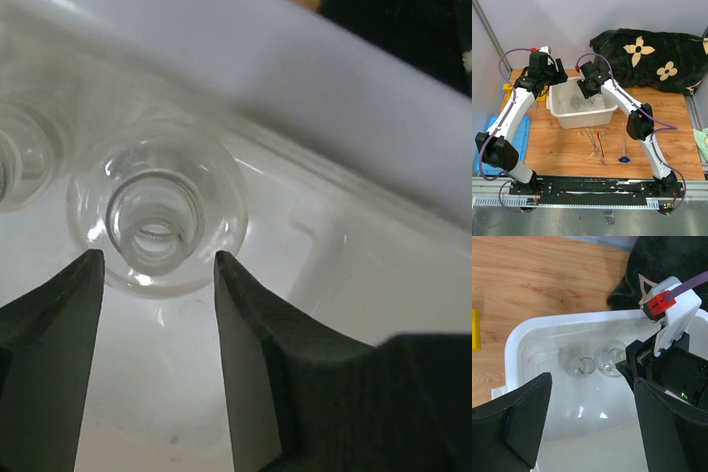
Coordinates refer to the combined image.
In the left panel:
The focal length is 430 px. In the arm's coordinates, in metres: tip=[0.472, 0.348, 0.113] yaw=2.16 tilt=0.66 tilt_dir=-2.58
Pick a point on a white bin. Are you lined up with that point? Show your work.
White bin: at (356, 108)
Spot straight below the gripper: (158, 254)
Gap right in the picture ≈ 0.024 m
Gap up in the picture ≈ 0.050 m
Picture right, in the arm's axes = (cos(yaw), sin(yaw)) = (cos(2.16), sin(2.16)) = (-0.556, 0.831)
Picture up, in the arm's axes = (-sin(yaw), cos(yaw)) = (-0.831, -0.556)
Move = gap right × picture right + gap up × picture up = 0.024 × (-0.556, 0.831) + 0.050 × (-0.831, -0.556) = (-0.055, -0.008) m
Target = tip + move = (0.472, 0.348) + (-0.055, -0.008) = (0.417, 0.340) m
Distance to move = √((-0.055)² + (-0.008)²) = 0.056 m
Lined up (within 0.02 m)? 0.056 ≥ 0.02, so no
